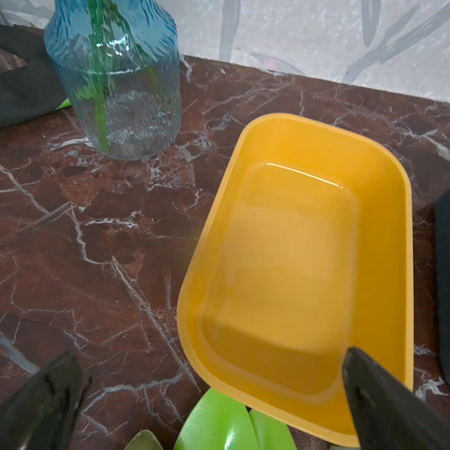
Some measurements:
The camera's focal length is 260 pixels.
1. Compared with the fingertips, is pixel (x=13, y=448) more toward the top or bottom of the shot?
bottom
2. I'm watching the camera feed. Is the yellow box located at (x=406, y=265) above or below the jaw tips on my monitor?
above
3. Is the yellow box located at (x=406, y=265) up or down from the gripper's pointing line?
down
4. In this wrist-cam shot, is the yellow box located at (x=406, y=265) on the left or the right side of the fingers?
right
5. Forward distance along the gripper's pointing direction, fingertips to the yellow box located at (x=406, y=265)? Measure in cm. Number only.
10.7
